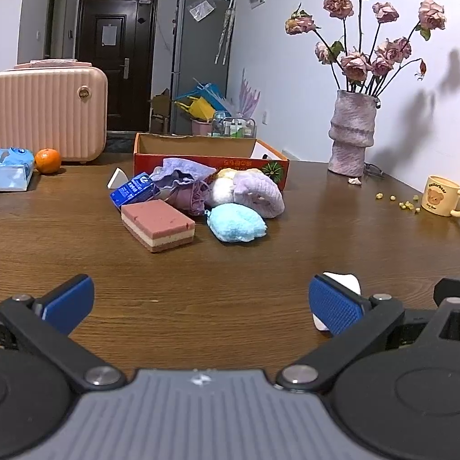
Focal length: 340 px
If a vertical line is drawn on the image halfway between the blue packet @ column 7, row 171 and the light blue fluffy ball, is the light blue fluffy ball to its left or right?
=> right
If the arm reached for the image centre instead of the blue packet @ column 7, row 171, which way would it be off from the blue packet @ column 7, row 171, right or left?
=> right
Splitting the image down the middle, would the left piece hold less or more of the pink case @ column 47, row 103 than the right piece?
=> more
